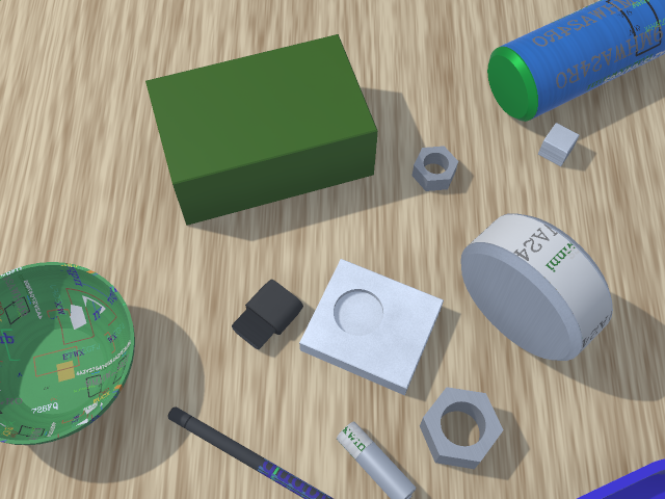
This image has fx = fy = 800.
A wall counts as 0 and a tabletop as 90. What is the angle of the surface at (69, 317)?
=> Approximately 46°
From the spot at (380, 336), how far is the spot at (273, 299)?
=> Approximately 2.7 inches
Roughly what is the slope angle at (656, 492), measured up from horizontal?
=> Approximately 0°
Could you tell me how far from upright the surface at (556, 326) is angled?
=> Approximately 0°
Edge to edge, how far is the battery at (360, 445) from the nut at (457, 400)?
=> Approximately 0.7 inches
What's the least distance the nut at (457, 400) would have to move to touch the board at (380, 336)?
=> Approximately 0.7 inches
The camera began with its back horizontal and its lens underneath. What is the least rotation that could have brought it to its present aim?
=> Approximately 26°
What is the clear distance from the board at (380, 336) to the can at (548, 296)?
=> Approximately 0.6 inches
